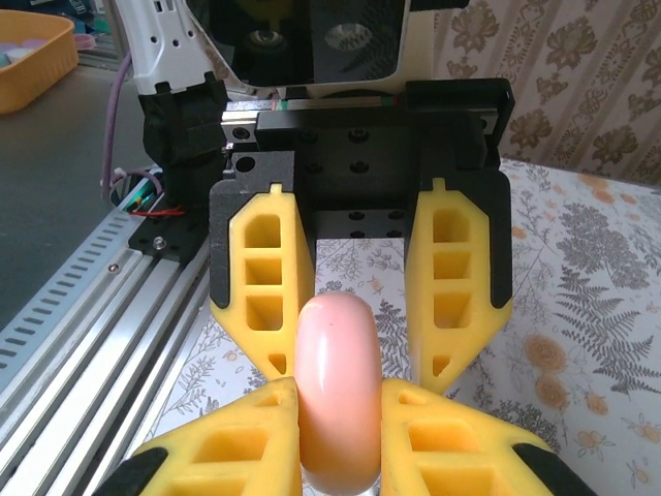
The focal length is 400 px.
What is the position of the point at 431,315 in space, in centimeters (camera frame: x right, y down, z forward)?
(2.7, 1.9, 11.1)

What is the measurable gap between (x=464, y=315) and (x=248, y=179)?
0.08 meters

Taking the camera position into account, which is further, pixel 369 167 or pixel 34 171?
pixel 34 171

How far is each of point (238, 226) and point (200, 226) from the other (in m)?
0.35

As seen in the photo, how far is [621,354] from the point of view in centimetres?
39.2

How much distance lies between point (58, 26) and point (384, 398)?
86.7 cm

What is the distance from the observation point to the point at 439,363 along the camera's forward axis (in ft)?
0.37

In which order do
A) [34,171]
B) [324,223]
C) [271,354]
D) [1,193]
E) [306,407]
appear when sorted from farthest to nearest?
1. [34,171]
2. [1,193]
3. [324,223]
4. [271,354]
5. [306,407]

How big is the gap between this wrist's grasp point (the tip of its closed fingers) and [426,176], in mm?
67

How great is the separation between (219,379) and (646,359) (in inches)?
16.03

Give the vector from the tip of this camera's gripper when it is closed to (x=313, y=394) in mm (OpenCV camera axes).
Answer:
(-5, -5, -10)

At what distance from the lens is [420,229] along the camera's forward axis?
11.5 centimetres

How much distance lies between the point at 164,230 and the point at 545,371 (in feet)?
1.34

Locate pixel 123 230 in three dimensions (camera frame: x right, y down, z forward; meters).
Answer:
(-0.234, -0.019, 0.446)

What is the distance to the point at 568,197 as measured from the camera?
22.69 inches

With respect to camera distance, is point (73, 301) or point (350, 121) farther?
point (73, 301)

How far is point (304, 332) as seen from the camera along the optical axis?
93 millimetres

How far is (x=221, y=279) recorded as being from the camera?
4.61 inches

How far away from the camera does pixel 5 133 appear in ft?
1.80

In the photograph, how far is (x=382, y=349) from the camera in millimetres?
373

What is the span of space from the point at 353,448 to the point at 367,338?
23 millimetres

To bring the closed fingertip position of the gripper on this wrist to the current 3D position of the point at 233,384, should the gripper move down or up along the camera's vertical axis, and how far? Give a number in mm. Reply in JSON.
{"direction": "down", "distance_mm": 79}

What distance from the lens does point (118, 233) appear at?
1.456ft

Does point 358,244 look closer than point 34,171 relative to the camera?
Yes

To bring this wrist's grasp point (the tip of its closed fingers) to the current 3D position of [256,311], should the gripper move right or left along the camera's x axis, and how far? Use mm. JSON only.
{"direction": "left", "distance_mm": 24}

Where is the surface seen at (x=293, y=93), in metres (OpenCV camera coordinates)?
(-0.013, -0.051, 0.134)

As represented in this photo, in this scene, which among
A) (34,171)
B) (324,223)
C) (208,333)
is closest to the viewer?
(324,223)
